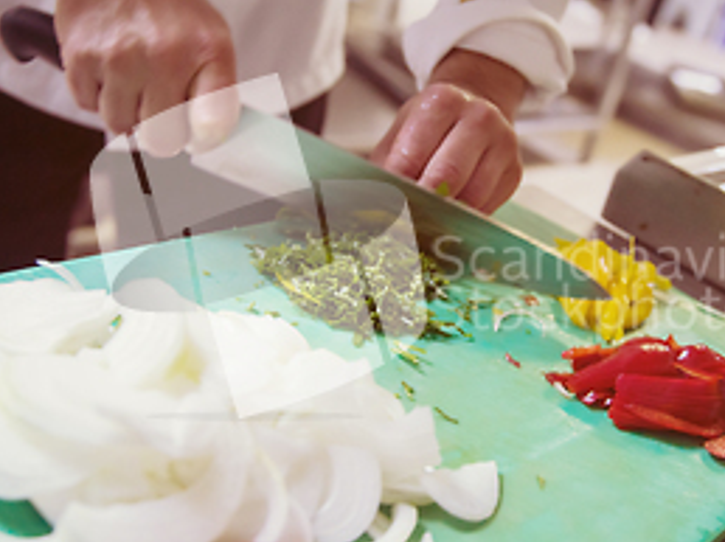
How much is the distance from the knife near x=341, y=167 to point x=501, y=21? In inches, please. It comes to 4.8 in.
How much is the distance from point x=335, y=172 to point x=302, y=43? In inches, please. It comes to 6.2 in.
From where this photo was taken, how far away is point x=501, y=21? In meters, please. Close to 0.516 m.
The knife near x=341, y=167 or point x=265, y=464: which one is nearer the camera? Point x=265, y=464 is nearer the lens.
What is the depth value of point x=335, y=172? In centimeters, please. Close to 48.5 cm.
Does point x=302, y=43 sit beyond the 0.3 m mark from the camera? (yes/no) yes
